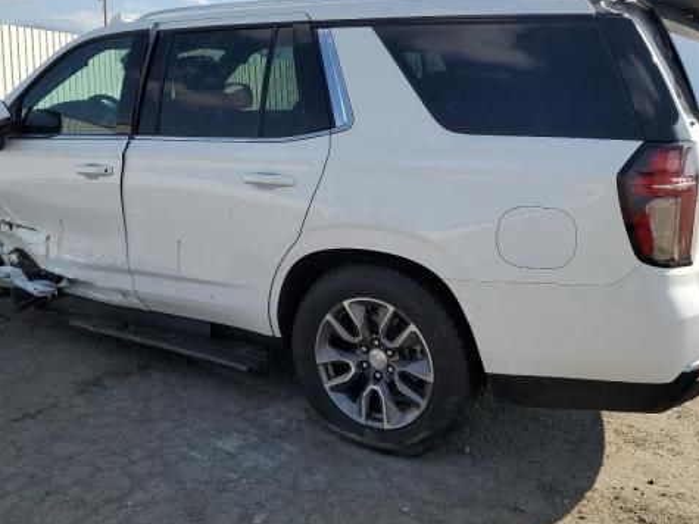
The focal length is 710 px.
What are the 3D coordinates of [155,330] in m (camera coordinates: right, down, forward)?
(-1.10, 0.39, 4.00)

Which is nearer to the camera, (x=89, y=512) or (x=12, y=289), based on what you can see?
(x=89, y=512)

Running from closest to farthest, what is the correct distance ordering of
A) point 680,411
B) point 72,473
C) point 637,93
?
point 637,93, point 72,473, point 680,411

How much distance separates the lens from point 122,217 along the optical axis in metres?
3.74

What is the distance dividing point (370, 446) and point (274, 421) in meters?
0.55

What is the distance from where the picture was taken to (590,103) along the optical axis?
265 centimetres

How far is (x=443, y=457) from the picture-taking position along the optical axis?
3277 millimetres

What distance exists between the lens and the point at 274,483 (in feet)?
9.96

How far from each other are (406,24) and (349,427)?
1.83 m

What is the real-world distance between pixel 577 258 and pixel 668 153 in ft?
1.57

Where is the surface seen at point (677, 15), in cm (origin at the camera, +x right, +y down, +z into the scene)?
(142, -107, 307)

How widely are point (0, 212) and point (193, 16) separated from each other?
186 centimetres

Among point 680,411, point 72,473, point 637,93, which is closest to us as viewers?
point 637,93

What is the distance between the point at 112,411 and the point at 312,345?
1167 millimetres

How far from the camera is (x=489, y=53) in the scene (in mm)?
2859

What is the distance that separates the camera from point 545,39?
276cm

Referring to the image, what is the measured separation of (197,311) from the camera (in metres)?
3.68

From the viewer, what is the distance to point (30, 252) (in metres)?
4.38

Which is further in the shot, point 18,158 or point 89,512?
point 18,158

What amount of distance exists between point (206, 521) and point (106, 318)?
1817 millimetres

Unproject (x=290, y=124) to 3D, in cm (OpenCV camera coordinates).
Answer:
(-27, -63, 324)

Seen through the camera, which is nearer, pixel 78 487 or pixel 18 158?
pixel 78 487

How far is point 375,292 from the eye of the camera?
9.96 ft
